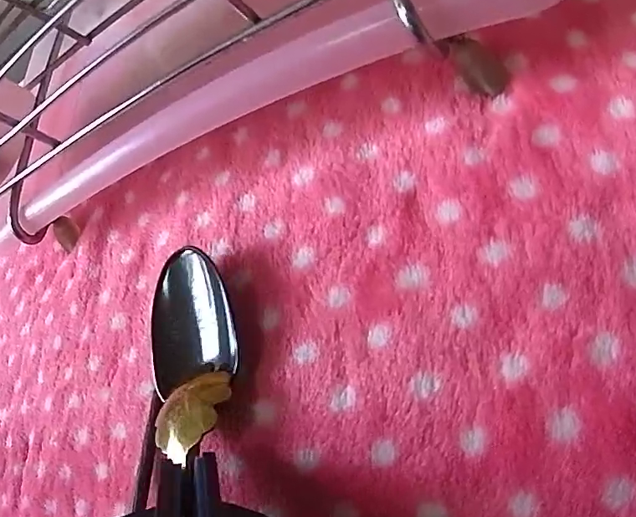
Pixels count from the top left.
the dark metal spoon at pixel <195, 323> depth value	0.144 metres.
the spot at pixel <7, 453> depth estimate	0.188 metres.
point-to-point distance the dark metal spoon at pixel <195, 323>–the spot at pixel <94, 376>	0.062 metres.
depth to the pink dotted towel at pixel <517, 331>	0.108 metres.
